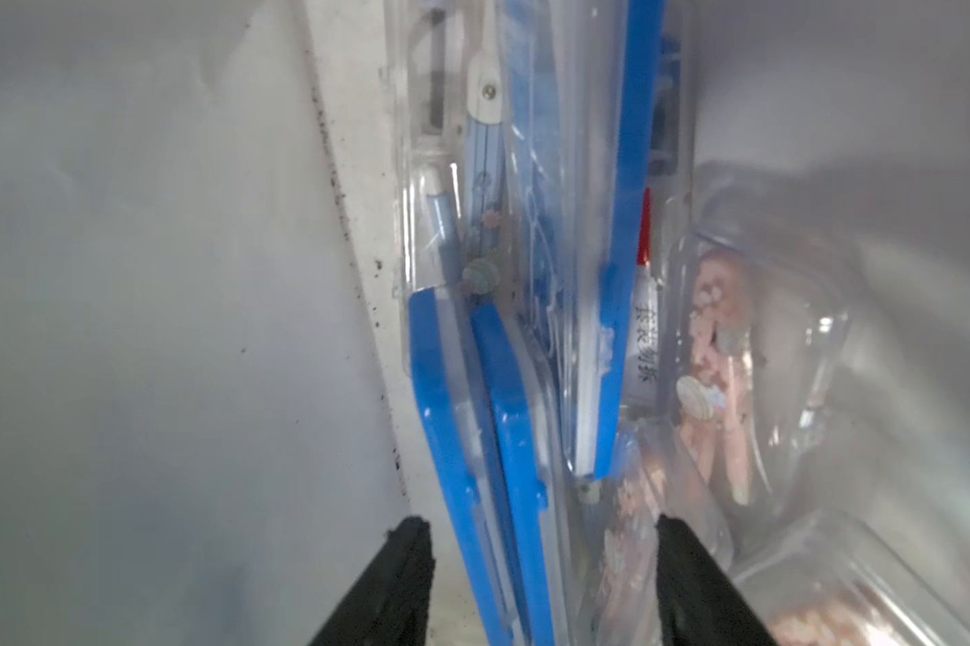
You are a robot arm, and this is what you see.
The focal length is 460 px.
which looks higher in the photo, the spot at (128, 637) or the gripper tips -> The gripper tips.
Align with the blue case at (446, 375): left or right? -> Left.
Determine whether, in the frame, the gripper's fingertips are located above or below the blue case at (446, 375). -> Below.
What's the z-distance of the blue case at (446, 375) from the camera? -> About 13.0 cm.
